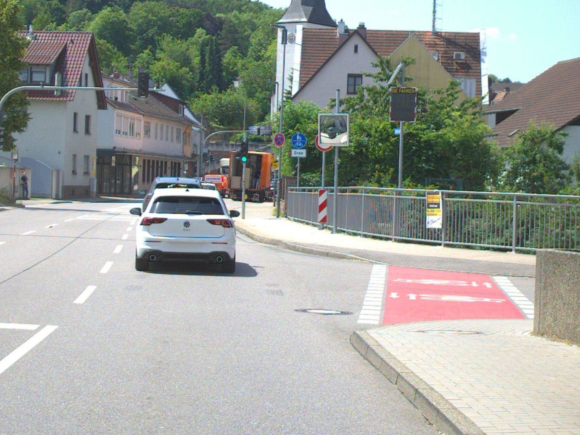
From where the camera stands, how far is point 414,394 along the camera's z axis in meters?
10.8

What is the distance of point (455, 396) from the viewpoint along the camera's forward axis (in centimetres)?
1019

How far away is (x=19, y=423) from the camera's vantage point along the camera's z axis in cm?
907

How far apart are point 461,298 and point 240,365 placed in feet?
32.3

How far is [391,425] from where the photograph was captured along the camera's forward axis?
9.51m

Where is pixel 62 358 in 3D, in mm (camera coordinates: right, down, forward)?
(-1968, 1211, 12446)

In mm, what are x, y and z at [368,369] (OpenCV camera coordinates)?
(684, 1317, 12580)

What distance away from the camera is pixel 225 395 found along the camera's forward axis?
10544mm

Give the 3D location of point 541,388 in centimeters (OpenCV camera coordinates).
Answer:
(184, 124, 1055)

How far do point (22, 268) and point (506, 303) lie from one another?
8.16 m

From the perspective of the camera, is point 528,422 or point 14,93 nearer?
point 528,422

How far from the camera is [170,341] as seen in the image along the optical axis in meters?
14.2

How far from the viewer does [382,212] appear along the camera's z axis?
1451 inches

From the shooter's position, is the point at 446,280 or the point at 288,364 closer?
the point at 288,364

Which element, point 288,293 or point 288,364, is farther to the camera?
point 288,293

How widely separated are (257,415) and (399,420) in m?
0.96

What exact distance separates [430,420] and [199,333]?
591cm

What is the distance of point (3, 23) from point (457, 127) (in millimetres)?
21126

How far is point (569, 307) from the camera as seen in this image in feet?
46.9

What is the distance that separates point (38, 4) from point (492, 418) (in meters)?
60.0

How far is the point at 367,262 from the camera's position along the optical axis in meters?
29.1

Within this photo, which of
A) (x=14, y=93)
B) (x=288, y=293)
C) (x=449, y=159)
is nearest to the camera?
(x=288, y=293)

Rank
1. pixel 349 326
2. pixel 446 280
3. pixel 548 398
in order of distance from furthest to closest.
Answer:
pixel 446 280, pixel 349 326, pixel 548 398
